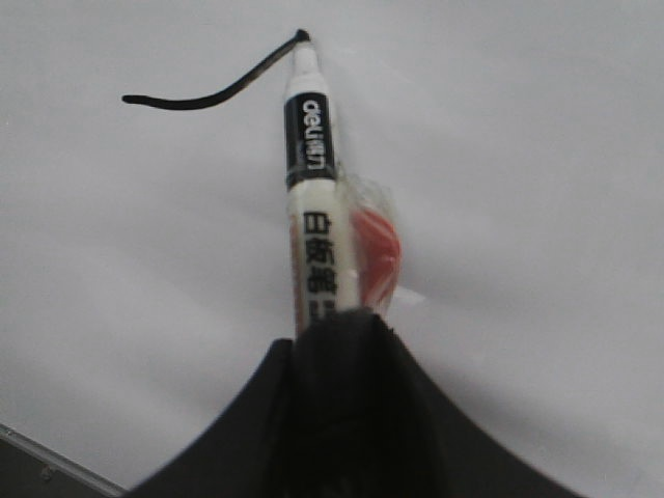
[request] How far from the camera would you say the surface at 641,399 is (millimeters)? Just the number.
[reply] 176
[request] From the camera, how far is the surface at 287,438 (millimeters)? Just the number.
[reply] 75
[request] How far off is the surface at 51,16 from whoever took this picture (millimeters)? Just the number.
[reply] 198
